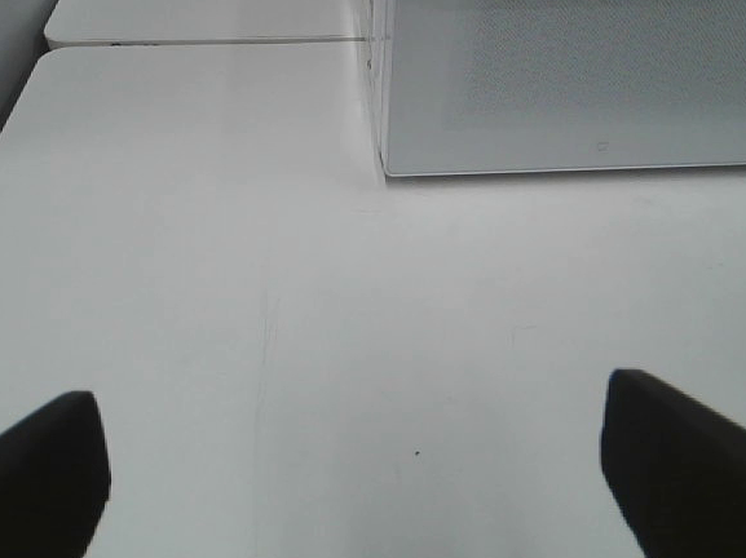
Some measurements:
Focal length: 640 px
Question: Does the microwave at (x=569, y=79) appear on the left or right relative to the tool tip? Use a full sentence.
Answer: Compared with the jaws, the microwave at (x=569, y=79) is off to the right.

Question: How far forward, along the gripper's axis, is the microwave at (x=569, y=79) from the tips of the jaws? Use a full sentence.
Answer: The approach depth from the fingertips to the microwave at (x=569, y=79) is about 39.0 cm.

